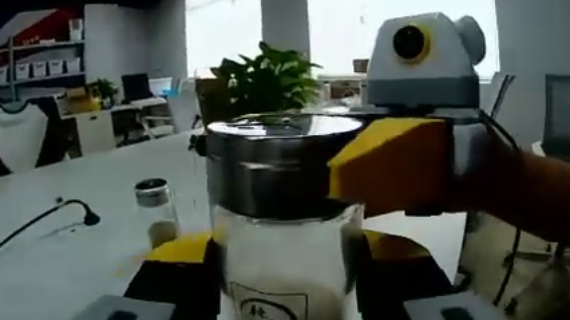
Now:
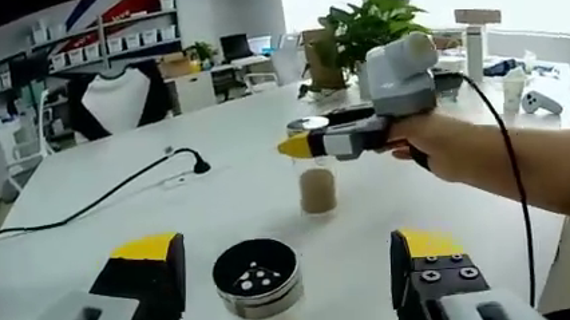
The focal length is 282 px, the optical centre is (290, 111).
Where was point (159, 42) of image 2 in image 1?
[65, 73]
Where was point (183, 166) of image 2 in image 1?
[74, 217]
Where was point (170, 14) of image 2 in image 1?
[77, 45]
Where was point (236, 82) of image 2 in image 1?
[135, 123]
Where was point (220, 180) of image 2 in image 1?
[109, 232]
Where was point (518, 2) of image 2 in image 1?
hidden
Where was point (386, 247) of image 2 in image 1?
hidden
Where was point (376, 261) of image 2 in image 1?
hidden
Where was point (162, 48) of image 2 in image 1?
[67, 81]
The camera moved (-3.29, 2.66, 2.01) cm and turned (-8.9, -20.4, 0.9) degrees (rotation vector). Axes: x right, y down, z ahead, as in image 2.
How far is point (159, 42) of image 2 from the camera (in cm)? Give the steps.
Same point in image 1: (65, 73)
Lens distortion: too large to triangulate
Depth by eye: about 450.8 cm
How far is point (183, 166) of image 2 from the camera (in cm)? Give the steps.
Same point in image 1: (74, 217)
Lens distortion: too large to triangulate
Depth by eye: about 60.1 cm
